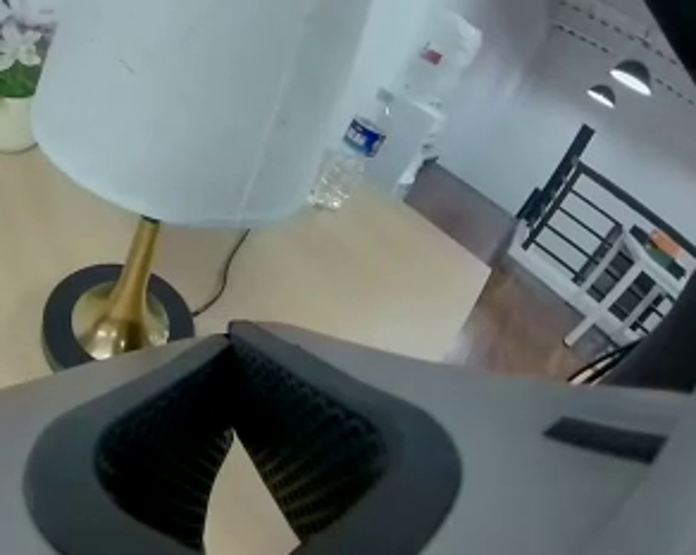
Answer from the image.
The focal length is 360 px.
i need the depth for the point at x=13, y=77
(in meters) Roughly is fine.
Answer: ~0.25 meters
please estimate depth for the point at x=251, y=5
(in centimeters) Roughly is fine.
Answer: ~9 centimeters
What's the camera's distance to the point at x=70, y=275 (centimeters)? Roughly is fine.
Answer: ~27 centimeters
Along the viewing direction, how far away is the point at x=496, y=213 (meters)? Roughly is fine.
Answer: ~4.26 meters
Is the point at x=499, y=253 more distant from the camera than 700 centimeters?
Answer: no
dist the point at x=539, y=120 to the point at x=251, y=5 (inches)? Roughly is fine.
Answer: ~200 inches
